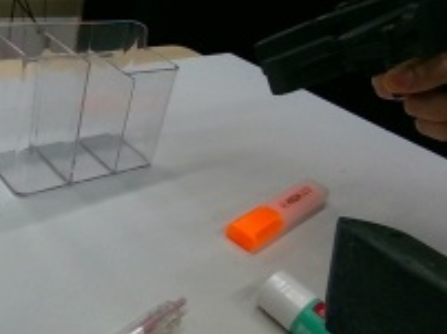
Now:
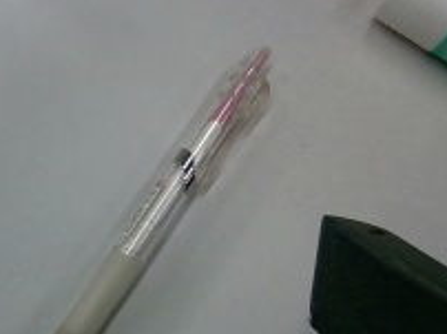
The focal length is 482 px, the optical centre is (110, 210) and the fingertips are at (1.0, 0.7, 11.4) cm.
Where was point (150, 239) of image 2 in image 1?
out of view
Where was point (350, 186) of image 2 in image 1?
out of view
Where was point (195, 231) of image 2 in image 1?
out of view
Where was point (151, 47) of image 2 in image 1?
[110, 278]
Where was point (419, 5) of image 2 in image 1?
[278, 296]
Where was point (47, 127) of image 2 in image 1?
[28, 301]
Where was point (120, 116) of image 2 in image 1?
[78, 308]
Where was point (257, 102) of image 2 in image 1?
[172, 328]
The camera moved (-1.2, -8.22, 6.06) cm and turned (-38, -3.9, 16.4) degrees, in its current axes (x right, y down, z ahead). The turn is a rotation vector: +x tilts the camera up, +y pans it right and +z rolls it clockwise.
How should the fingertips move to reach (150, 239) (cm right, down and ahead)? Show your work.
In image 1: out of view, so can't triangulate
Depth: about 17.1 cm
Right of the camera = (x - centre x) * depth / focal length = (150 - 110) * 17.1 / 482 = 1.4 cm
Down from the camera = (y - centre y) * depth / focal length = (239 - 210) * 17.1 / 482 = 1.0 cm
From the fingertips = (right, down, depth) - fingertips = (1.4, 1.0, 17.1) - (1.0, 0.7, 11.4) = (0.4, 0.3, 5.7) cm
Would closing now pinch that exact spot? no
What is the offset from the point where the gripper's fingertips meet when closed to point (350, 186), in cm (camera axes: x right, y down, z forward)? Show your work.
In image 1: out of view, so can't triangulate
Depth: about 17.4 cm
Right of the camera = (x - centre x) * depth / focal length = (350 - 110) * 17.4 / 482 = 8.7 cm
Down from the camera = (y - centre y) * depth / focal length = (186 - 210) * 17.4 / 482 = -0.9 cm
From the fingertips = (right, down, depth) - fingertips = (8.7, -0.9, 17.4) - (1.0, 0.7, 11.4) = (7.7, -1.6, 6.0) cm
Would closing now pinch that exact spot? no
